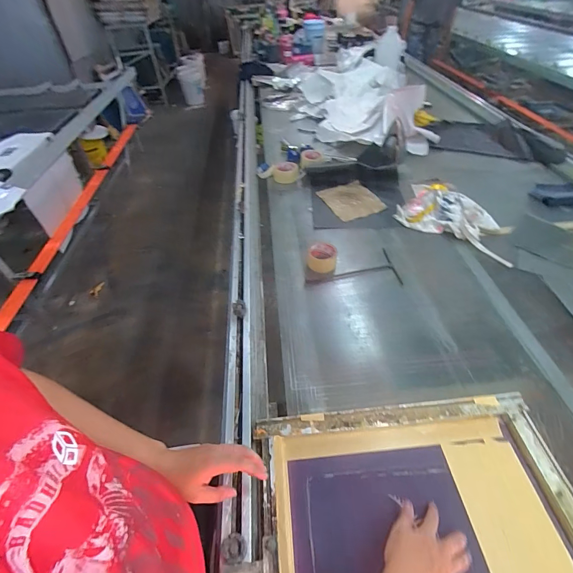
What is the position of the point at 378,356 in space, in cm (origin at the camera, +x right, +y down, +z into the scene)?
(22.0, 16.8, 77.3)

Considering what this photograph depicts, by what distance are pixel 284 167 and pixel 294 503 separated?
1.15m

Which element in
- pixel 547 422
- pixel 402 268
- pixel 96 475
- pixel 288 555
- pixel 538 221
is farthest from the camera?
pixel 538 221

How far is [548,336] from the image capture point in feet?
2.63

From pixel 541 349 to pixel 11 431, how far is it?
3.222 feet

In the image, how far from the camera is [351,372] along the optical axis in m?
0.74

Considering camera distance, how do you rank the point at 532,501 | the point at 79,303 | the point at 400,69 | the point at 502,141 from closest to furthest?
the point at 532,501
the point at 502,141
the point at 79,303
the point at 400,69

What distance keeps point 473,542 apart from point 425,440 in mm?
160

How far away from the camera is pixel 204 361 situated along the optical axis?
1.59m

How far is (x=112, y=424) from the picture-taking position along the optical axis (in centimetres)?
48.1

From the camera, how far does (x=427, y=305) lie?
847 millimetres

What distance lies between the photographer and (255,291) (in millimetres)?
893

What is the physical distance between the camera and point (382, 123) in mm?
1502

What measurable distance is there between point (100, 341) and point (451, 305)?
166.9cm

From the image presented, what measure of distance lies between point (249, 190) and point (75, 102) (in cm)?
167.6

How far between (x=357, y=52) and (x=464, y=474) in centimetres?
243.4

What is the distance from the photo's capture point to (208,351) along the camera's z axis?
161.1cm

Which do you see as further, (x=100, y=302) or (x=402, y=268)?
(x=100, y=302)

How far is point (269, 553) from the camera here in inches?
19.61

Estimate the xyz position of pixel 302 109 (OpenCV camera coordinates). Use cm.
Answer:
(9.0, -97.9, 177.8)

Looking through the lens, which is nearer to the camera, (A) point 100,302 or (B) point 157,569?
(B) point 157,569

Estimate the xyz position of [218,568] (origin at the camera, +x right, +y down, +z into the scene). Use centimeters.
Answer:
(-10.3, 42.5, 48.5)

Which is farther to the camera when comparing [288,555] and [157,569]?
[288,555]
